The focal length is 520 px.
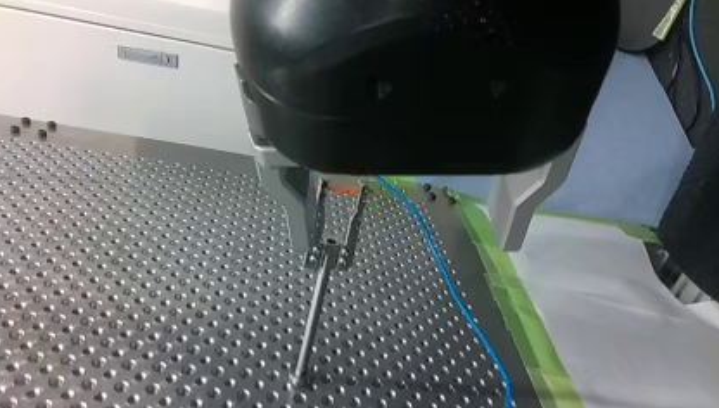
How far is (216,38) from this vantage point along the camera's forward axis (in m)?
1.093

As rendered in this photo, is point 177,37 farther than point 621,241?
Yes

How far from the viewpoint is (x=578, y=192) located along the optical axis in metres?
0.935

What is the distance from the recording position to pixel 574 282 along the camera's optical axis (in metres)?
0.627

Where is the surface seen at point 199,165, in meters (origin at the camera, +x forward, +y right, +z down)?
(0.664, -0.201, -0.049)

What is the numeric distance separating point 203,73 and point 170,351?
838 millimetres

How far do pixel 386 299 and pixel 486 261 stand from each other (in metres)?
0.167

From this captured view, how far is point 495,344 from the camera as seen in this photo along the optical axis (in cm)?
47.8

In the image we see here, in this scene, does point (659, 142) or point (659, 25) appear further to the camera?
point (659, 25)

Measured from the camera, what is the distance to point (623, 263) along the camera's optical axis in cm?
71.6

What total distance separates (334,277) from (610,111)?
790 millimetres

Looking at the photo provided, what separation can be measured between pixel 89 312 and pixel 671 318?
2.075 ft

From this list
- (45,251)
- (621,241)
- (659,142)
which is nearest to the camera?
(45,251)

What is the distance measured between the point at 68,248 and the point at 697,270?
0.769m

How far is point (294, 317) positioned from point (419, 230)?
24.0 cm

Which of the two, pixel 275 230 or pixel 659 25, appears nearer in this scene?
pixel 275 230

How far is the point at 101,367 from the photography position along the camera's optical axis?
1.183 feet

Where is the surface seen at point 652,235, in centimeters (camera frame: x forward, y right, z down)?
(82.1, 45.9, 5.0)

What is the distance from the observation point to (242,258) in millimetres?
508

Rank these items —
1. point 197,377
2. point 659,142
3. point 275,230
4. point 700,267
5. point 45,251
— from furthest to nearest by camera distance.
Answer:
point 659,142 > point 700,267 > point 275,230 > point 45,251 > point 197,377

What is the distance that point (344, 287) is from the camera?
50.5 cm

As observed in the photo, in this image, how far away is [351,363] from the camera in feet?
1.375

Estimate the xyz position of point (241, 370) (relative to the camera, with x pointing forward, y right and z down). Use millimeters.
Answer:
(385, -87, 123)
